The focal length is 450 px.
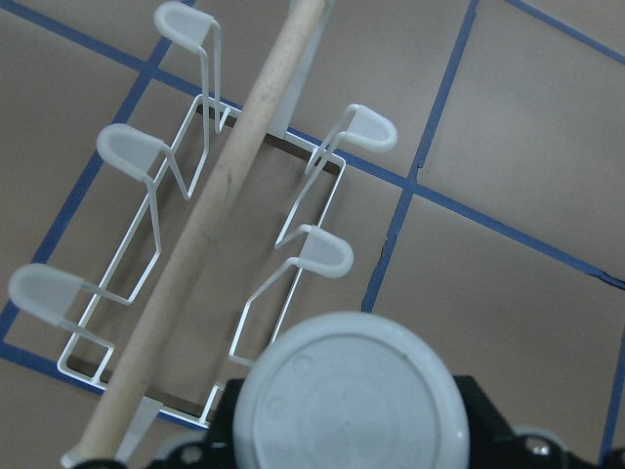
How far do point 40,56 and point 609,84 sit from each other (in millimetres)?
545

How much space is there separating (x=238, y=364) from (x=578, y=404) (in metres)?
0.30

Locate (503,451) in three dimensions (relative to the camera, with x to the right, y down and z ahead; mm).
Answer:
(46, 53, 111)

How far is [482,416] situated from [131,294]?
277mm

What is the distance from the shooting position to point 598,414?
397mm

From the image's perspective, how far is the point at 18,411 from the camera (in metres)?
0.30

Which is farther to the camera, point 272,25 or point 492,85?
point 492,85

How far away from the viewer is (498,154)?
1.412ft

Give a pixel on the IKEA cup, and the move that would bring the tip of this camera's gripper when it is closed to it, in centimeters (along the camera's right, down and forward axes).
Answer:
[348,390], offset (-0.3, -1.5, -3.5)

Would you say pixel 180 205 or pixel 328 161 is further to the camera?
pixel 328 161

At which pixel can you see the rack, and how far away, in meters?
(375,130), 0.221 meters

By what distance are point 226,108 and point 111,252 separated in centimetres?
14.8

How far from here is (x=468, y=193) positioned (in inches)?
16.31

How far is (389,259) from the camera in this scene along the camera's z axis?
1.257 ft

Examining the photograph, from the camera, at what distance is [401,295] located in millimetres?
380

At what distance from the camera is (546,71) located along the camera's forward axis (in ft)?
1.52

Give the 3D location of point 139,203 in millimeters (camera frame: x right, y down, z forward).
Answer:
(-135, -25, 349)

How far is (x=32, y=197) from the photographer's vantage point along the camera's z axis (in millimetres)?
333

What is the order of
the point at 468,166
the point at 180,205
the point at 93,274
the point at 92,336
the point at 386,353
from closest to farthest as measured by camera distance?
the point at 386,353 → the point at 92,336 → the point at 93,274 → the point at 180,205 → the point at 468,166
